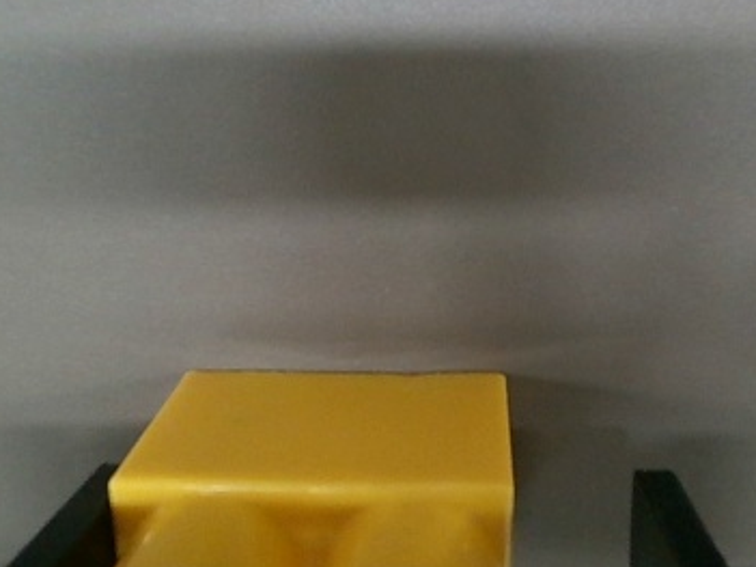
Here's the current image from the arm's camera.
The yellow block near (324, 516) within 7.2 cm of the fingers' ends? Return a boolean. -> true
